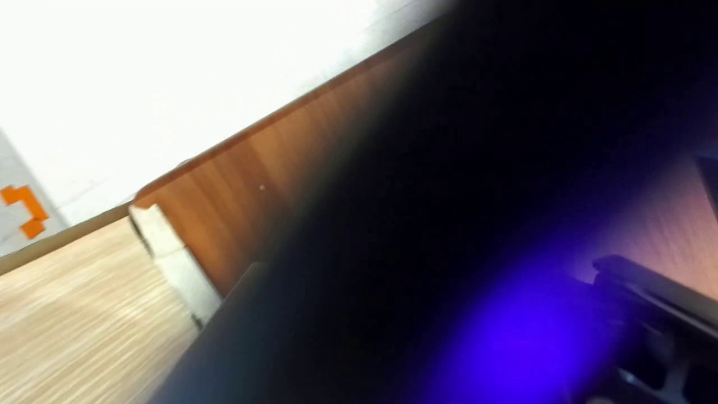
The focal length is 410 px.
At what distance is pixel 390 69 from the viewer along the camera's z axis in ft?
0.904

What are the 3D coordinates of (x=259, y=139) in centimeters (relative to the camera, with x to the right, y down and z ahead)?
(-7.5, -4.7, 30.1)

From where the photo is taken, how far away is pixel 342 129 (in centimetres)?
28.9

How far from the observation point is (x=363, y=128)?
0.285 metres

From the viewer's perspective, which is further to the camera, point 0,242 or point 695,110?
point 0,242

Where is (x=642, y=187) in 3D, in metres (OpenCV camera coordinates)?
(0.180, -0.010, 0.263)

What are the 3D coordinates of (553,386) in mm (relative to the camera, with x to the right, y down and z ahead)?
(38, 36, 81)

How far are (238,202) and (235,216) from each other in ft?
0.040

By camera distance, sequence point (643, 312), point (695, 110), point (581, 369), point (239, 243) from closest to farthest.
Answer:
1. point (581, 369)
2. point (643, 312)
3. point (695, 110)
4. point (239, 243)

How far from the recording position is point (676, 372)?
0.099 meters

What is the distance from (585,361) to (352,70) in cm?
24.1

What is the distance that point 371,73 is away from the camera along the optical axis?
0.915 ft

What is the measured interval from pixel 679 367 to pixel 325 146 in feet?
0.765

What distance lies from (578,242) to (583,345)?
8.32 inches

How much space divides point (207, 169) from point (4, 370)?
0.552ft

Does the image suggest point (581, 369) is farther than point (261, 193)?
No

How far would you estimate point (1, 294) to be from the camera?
241mm

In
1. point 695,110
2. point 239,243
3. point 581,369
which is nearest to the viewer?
point 581,369

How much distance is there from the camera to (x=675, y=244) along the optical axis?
0.878ft

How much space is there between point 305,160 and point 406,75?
3.64 inches

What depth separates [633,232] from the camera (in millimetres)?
270

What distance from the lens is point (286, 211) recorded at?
310 millimetres

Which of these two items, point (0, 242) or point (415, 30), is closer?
point (415, 30)
